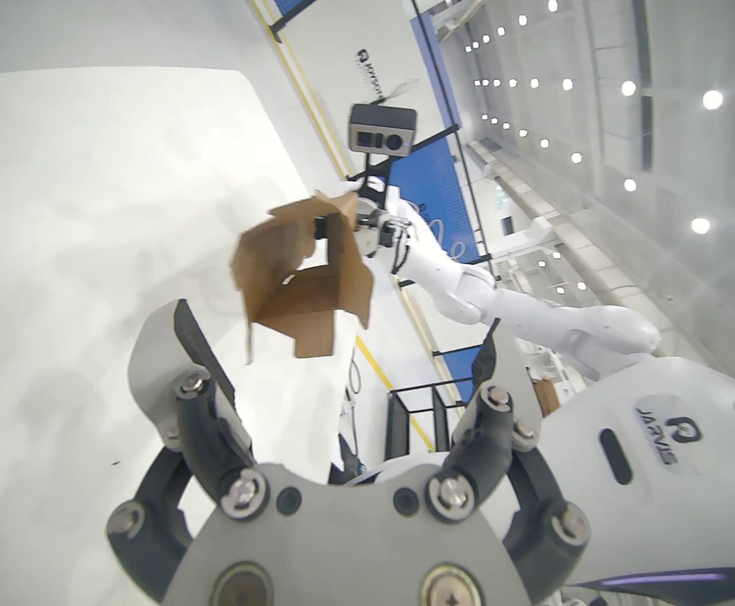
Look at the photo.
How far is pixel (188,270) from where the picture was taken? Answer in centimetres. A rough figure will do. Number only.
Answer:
31
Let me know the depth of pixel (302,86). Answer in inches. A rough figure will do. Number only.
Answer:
98
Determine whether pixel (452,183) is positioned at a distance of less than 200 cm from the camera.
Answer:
No
